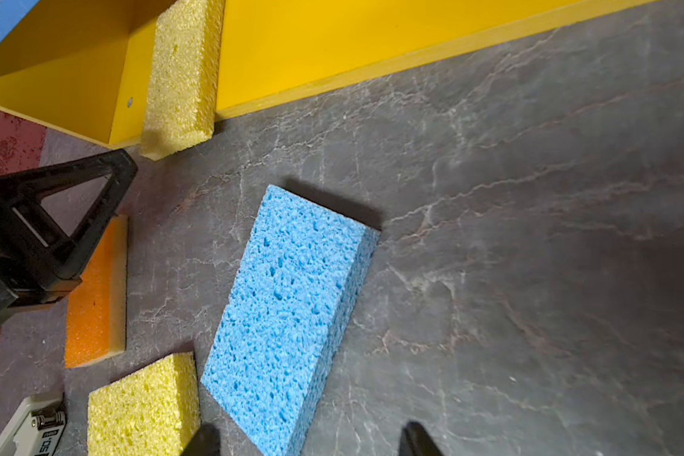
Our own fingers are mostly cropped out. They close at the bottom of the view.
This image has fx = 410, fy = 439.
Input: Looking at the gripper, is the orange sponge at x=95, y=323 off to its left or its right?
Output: Left, no doubt.
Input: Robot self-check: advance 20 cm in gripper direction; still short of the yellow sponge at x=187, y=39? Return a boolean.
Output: true
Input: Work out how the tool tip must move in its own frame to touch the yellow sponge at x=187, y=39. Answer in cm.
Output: You'd move 9 cm to the left, 6 cm up and 27 cm forward.
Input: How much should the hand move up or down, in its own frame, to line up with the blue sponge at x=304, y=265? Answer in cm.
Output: In the gripper frame, the vertical correction needed to align with the blue sponge at x=304, y=265 is 3 cm down.
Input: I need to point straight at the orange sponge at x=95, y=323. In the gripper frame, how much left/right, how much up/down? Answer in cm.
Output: The in-plane displacement from the gripper axis to the orange sponge at x=95, y=323 amounts to 17 cm to the left and 13 cm down.
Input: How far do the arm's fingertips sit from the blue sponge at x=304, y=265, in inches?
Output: Close to 5 in.
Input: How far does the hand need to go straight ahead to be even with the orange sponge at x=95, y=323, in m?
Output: Roughly 0.20 m.
